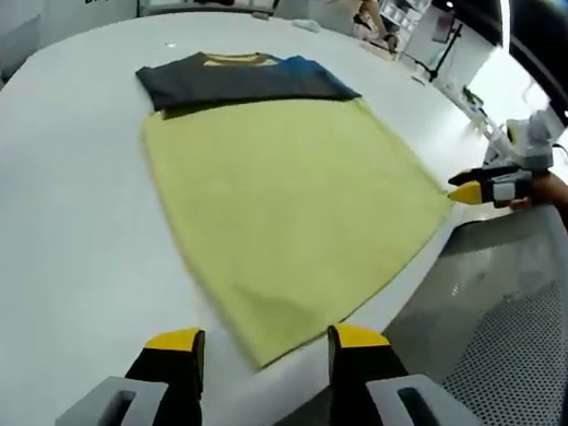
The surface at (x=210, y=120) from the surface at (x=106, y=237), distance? I'd say 6.0 in.
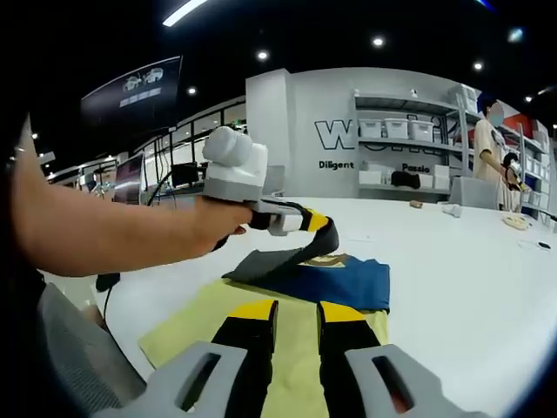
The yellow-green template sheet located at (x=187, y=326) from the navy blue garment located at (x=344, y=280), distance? I'd say 11.9 in.
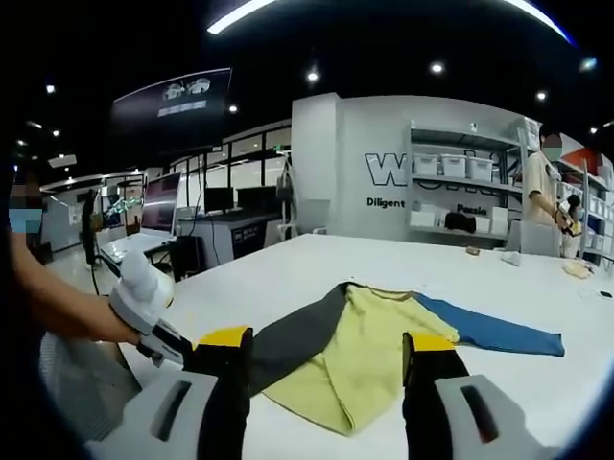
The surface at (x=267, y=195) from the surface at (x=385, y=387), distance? I'd say 134.7 in.
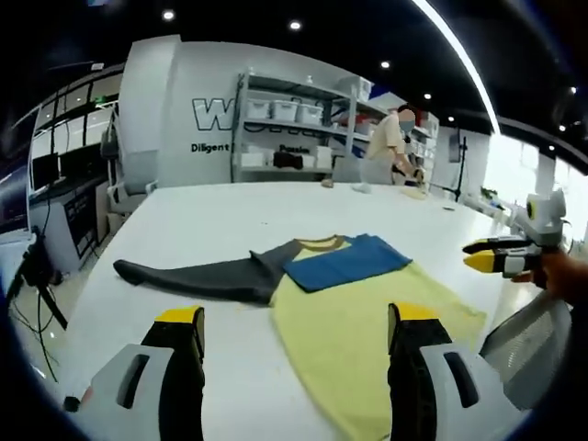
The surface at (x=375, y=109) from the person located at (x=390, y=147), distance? I'd say 64.6 in.
